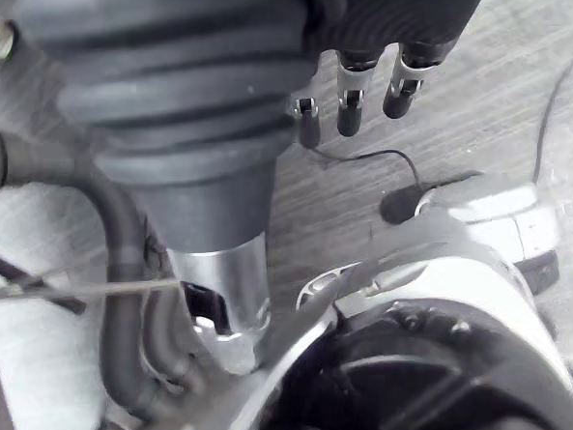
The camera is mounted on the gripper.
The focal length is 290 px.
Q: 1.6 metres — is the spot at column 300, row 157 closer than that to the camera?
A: yes
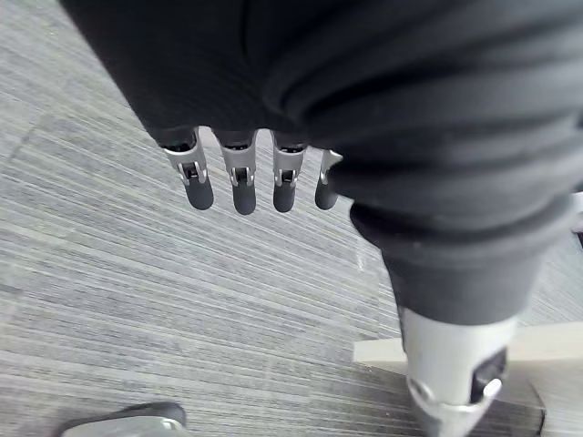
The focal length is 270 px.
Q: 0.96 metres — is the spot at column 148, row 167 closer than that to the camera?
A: yes
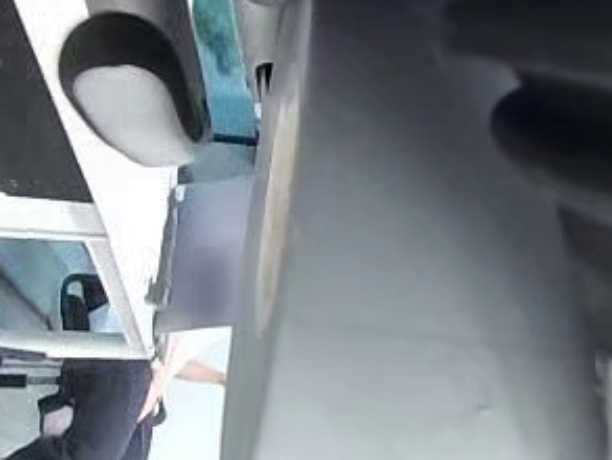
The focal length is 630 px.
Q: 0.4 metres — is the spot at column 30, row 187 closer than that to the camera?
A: no
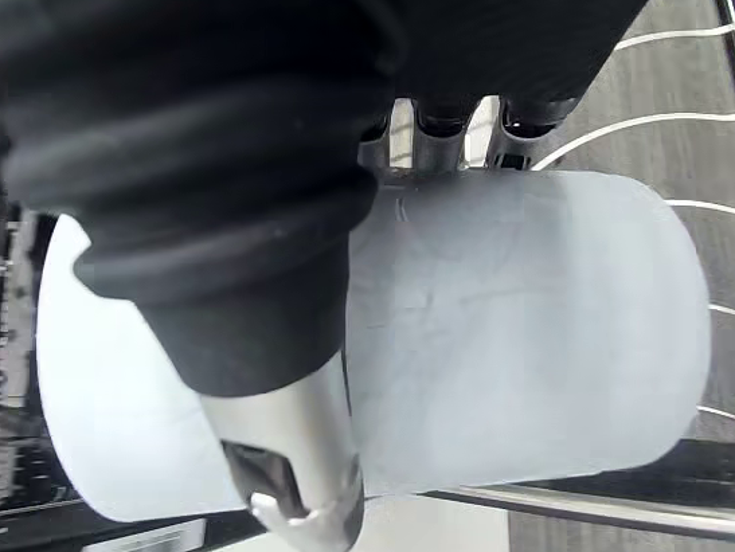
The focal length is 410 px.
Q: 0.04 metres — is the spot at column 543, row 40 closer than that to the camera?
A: no
